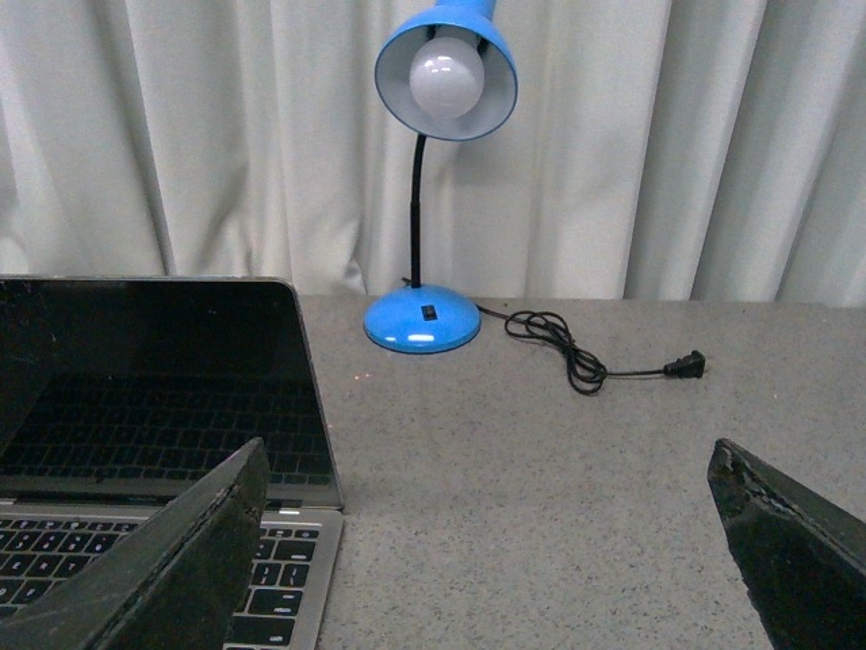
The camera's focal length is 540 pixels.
Input: The blue desk lamp closer than 0.6 m to the fingertips?
A: No
B: Yes
Output: B
